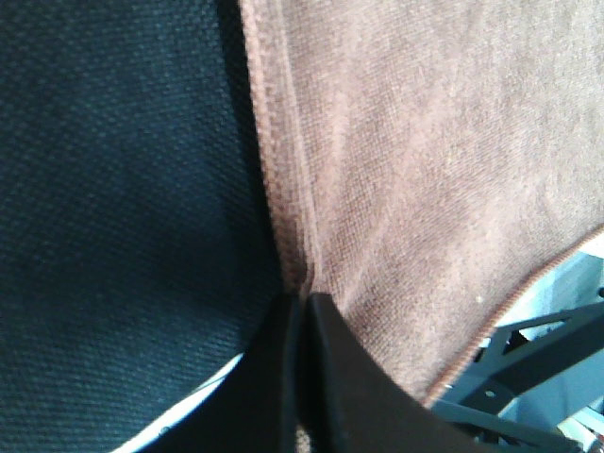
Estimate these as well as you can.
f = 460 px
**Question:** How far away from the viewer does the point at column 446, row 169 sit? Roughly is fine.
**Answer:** 18 centimetres

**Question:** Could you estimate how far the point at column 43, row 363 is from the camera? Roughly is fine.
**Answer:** 9 centimetres

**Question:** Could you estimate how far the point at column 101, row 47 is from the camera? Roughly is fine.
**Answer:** 9 centimetres

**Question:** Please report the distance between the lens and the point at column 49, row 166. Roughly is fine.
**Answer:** 8 centimetres

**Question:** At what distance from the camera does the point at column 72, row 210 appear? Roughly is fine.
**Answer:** 9 centimetres

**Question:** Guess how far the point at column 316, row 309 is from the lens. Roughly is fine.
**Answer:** 11 centimetres

